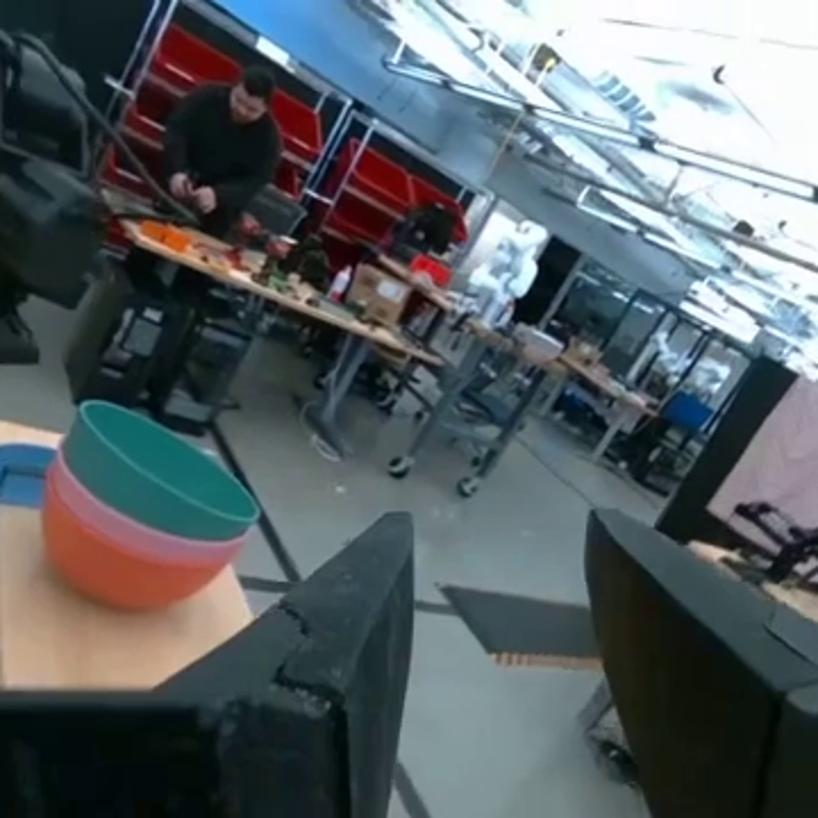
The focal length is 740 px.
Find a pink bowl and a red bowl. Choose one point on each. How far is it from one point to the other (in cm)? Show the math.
Pink bowl: at (132, 535), depth: about 46.7 cm
Red bowl: at (132, 580), depth: about 48.3 cm
Offset in the image plane: about 3.3 cm
Depth offset = 48.3 - 46.7 = 1.6 cm
Distance = sqrt(offset in the image plane^2 + depth offset^2) = sqrt(3.3^2 + 1.6^2) = 3.7 cm
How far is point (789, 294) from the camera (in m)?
4.927
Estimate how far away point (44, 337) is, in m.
3.340
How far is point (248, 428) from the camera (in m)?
3.627
